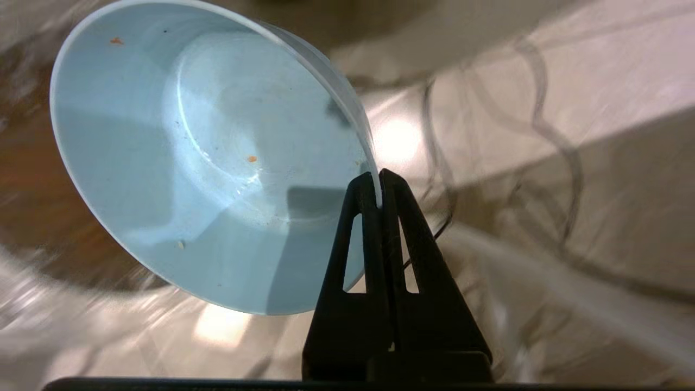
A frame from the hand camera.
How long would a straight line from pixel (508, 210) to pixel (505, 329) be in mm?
Approximately 230 millimetres.
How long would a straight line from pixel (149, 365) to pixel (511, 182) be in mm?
Approximately 693 millimetres.
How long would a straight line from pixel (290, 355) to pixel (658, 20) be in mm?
Approximately 951 millimetres.
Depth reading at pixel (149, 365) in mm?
Approximately 551 millimetres.
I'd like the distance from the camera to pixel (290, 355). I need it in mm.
Approximately 590 millimetres.
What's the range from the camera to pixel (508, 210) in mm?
Approximately 640 millimetres.
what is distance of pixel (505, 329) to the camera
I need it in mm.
Approximately 660 millimetres.
